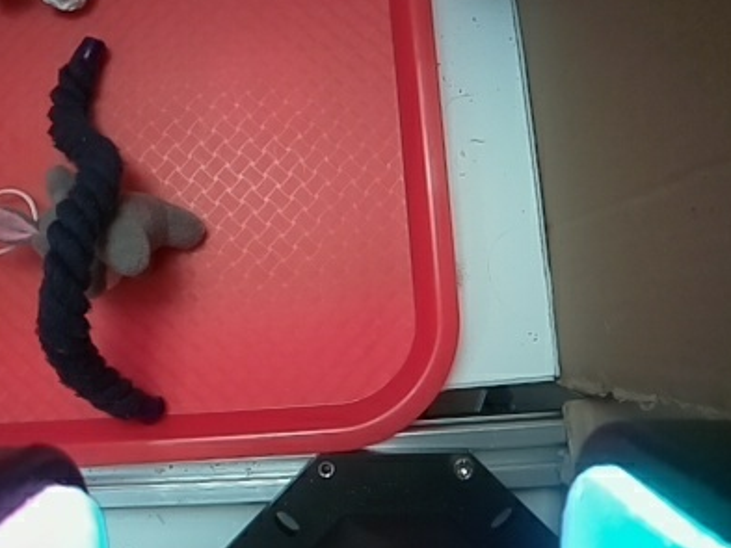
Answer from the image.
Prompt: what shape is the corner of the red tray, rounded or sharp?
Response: The tray's corner is rounded.

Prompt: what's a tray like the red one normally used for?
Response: It's normally used for carrying or holding items such as food and dishes.

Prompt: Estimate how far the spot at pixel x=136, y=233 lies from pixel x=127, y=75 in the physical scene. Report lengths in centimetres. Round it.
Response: ~10cm

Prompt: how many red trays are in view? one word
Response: One

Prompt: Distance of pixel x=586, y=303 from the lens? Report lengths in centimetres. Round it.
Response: ~28cm

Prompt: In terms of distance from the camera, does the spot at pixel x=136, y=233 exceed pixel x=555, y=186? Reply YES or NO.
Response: NO

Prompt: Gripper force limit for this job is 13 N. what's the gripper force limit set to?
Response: The gripper force limit is 13 N.

